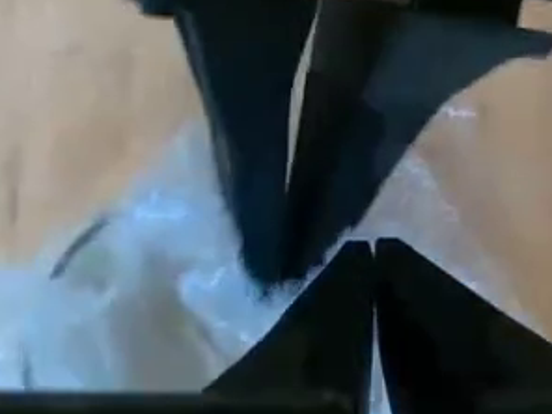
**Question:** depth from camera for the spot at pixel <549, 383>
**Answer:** 5.9 centimeters or so.

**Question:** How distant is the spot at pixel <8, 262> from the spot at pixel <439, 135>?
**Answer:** ~18.4 centimeters

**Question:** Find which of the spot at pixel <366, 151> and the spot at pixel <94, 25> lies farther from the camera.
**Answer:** It's the spot at pixel <94, 25>.

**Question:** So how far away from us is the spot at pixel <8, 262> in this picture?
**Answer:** 25.1 centimeters, roughly.

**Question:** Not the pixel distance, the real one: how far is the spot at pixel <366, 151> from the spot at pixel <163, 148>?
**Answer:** Around 14.8 centimeters, point to point.

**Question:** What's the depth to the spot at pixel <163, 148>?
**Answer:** Depth: 25.5 centimeters.

